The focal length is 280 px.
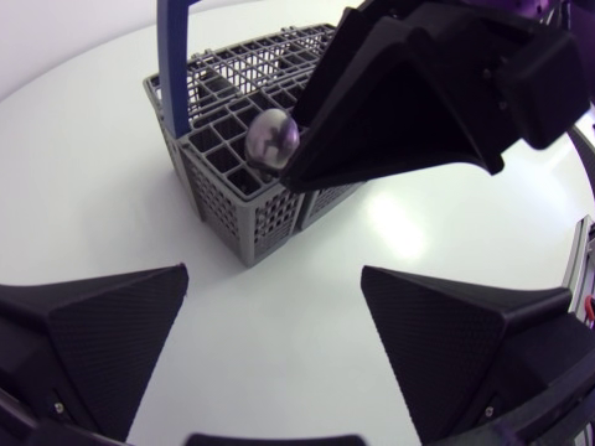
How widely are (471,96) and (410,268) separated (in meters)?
0.23

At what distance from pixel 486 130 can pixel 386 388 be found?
22.8cm

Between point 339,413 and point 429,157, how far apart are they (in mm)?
213

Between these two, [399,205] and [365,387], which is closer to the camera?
[365,387]

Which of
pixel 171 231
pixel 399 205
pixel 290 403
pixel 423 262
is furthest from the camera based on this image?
pixel 399 205

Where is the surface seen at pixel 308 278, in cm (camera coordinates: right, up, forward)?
(1.0, -5.0, 25.1)

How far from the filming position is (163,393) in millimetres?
184

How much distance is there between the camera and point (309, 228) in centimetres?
27.3

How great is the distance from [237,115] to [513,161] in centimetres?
48.9

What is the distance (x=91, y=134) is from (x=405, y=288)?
394 millimetres

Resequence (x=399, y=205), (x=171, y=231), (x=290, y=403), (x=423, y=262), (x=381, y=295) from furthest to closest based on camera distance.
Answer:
1. (x=399, y=205)
2. (x=423, y=262)
3. (x=171, y=231)
4. (x=290, y=403)
5. (x=381, y=295)

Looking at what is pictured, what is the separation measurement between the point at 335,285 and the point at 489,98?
0.690 ft

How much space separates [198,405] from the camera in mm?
185

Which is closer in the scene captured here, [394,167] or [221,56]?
[394,167]

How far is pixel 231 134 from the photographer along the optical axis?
0.17 m

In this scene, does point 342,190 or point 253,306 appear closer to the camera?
point 253,306

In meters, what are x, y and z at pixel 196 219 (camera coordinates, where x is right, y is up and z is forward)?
(-0.097, 0.002, 0.260)

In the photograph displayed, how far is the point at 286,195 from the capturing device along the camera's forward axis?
0.566ft

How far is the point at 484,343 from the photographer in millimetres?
47

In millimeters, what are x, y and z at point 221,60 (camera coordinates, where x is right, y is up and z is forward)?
(-61, 133, 196)

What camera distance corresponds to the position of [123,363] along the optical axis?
54mm

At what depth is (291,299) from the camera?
240 mm

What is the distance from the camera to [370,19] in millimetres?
118
